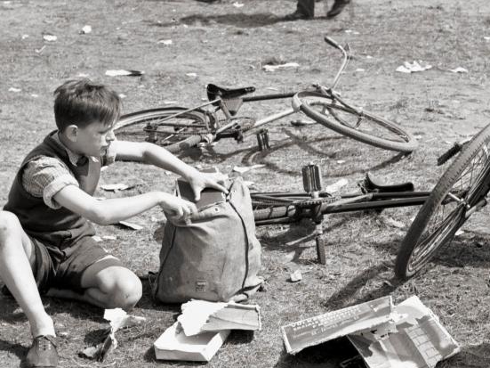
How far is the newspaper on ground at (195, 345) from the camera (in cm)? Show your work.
Opposite edges: (154, 341), (223, 345)
Actual size ≈ 22.7 cm
Size in the image = sqrt((223 - 154)^2 + (345 - 341)^2) = 69 px
Focal length ≈ 1080 px
Depth = focal length * actual size / size in the image = 1080 * 22.7 / 69 = 355.3 cm
